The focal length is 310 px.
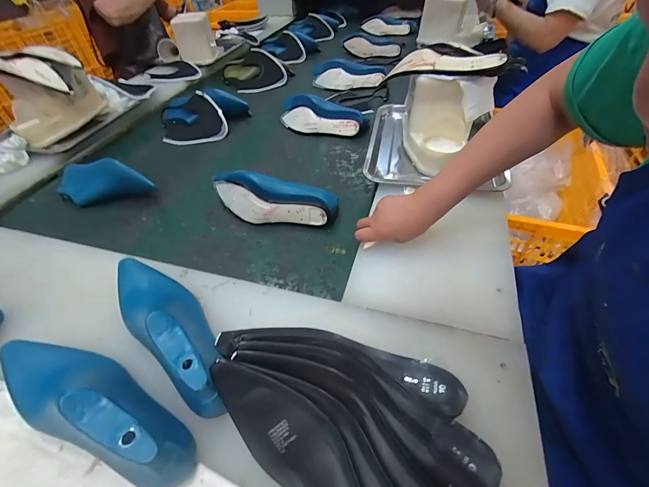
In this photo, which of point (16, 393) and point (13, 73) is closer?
point (16, 393)

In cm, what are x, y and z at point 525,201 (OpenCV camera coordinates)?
(65.7, -13.7, 101.3)

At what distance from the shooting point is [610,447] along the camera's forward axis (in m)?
0.306

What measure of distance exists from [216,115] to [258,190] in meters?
0.491

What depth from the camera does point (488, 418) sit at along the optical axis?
0.352 meters

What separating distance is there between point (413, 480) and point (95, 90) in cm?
132.1

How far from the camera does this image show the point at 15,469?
33.2 centimetres

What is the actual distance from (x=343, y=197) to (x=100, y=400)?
1.871ft

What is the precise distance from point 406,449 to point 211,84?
1.521m

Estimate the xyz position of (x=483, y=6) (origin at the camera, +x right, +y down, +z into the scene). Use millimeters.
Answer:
(518, -773, 1010)

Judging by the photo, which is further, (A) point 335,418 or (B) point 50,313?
(B) point 50,313

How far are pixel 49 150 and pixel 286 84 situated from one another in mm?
845

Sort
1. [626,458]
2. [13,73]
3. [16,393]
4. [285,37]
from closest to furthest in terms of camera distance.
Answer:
[626,458]
[16,393]
[13,73]
[285,37]

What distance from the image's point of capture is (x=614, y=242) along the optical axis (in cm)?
26.4

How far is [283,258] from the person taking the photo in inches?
23.43

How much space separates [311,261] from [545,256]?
62.9 cm

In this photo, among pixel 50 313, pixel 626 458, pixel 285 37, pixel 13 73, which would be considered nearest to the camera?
pixel 626 458

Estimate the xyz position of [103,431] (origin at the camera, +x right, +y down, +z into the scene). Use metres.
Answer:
(-0.194, 0.165, 0.273)

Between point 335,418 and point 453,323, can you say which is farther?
point 453,323

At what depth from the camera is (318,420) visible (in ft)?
1.009

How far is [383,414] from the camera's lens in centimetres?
31.2

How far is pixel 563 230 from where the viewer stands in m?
0.717

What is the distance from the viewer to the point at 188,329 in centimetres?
34.9
